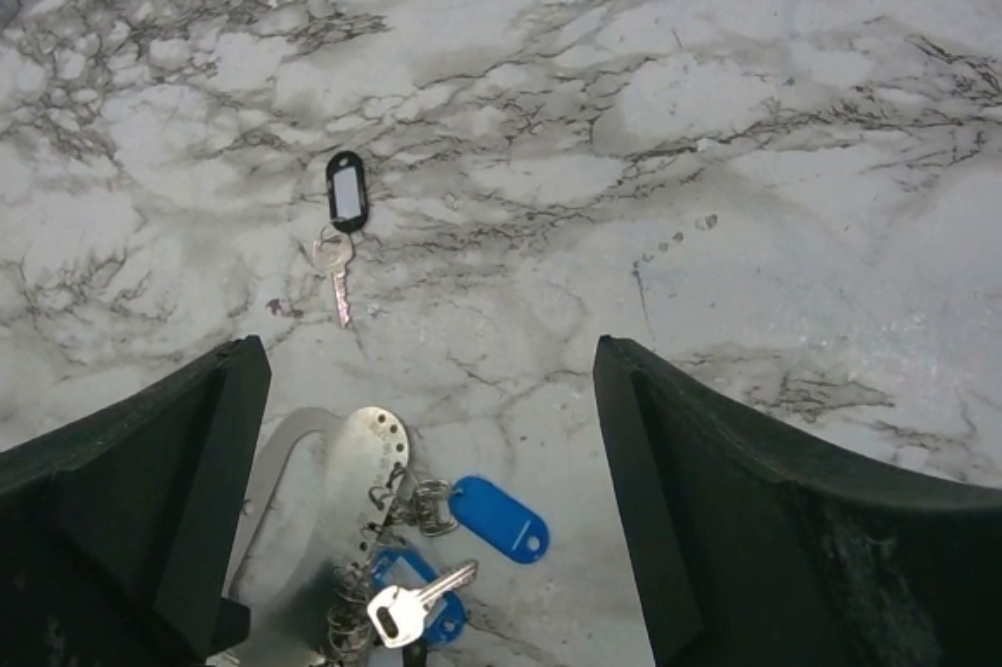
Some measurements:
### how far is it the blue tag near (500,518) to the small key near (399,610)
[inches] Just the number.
2.4

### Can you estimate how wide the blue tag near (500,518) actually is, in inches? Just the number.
0.9

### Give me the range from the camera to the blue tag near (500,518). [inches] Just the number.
11.8

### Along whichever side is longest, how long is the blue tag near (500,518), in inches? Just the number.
1.9

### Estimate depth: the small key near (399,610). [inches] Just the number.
11.8

